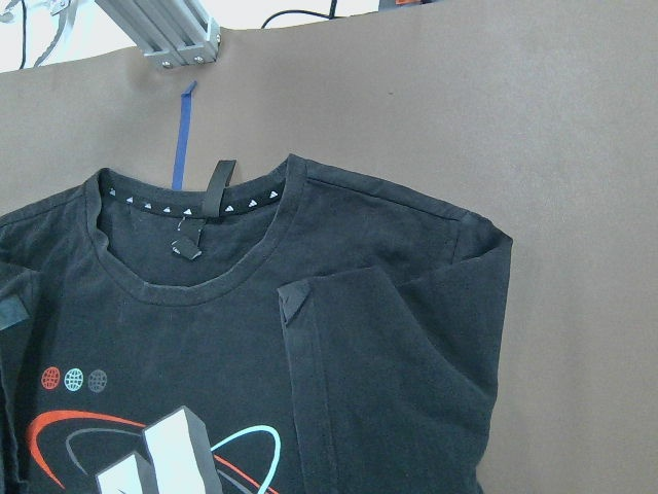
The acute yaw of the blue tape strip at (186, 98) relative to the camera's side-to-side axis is 85 deg.
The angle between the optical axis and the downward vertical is 21 deg.
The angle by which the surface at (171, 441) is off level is 1 deg.
